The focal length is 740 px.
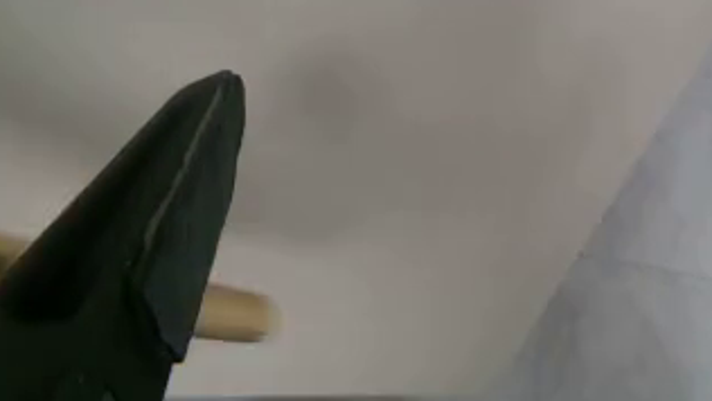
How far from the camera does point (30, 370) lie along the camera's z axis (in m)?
0.08

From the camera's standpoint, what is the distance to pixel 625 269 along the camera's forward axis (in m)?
0.67

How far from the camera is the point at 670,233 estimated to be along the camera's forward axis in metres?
0.66

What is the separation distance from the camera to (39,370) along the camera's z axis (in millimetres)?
81

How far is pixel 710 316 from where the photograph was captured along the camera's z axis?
628 millimetres

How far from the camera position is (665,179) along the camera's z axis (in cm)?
68.1

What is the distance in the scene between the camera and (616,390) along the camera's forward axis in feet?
2.12

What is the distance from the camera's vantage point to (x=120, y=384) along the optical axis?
0.09 m
